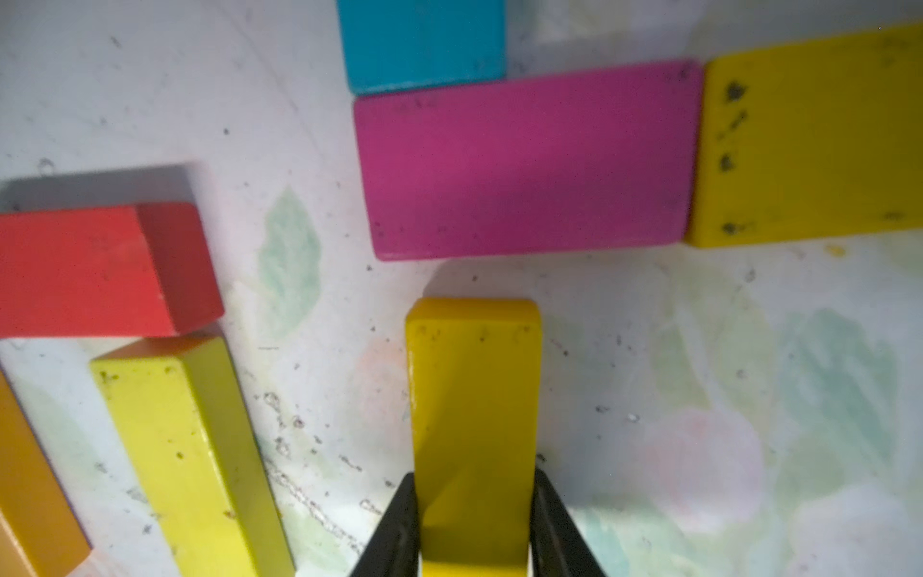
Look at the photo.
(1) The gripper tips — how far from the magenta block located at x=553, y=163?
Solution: about 0.083 m
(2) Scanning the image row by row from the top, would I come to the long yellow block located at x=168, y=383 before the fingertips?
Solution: yes
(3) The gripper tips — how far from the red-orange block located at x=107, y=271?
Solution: about 0.102 m
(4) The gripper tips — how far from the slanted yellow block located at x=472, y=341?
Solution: about 0.050 m
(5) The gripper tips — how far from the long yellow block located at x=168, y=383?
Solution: about 0.084 m
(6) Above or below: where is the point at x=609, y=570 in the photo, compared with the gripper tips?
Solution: below
